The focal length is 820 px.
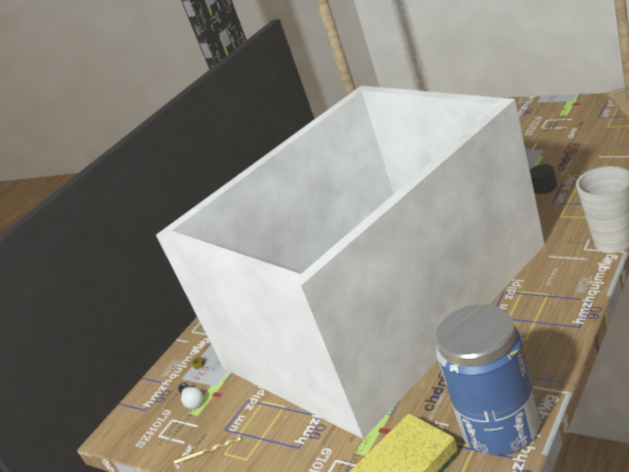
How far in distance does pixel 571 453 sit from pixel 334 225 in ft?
3.535

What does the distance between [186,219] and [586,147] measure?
650 mm

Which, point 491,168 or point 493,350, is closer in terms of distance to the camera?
point 493,350

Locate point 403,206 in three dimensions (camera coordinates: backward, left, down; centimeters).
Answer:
(-87.5, -9.6, -3.1)

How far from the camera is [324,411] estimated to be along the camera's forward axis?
93.5cm

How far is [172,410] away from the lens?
1.051 m

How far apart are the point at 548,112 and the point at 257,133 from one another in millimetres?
571

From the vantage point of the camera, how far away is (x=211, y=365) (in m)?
1.104

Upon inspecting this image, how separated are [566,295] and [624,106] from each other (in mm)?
459

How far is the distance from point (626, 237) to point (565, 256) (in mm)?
80

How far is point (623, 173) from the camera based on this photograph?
1007mm

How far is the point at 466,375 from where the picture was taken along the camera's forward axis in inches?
30.17

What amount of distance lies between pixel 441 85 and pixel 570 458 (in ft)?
3.118

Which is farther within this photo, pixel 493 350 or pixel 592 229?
pixel 592 229

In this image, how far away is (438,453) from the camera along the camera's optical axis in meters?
0.820

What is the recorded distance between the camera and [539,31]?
4.521 ft

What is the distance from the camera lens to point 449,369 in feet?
2.552

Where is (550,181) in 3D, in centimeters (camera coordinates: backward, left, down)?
(-118.0, -34.5, -8.0)

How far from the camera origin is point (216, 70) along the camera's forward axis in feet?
5.011

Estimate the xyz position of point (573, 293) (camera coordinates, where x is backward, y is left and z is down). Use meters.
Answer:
(-0.991, -0.317, 0.071)
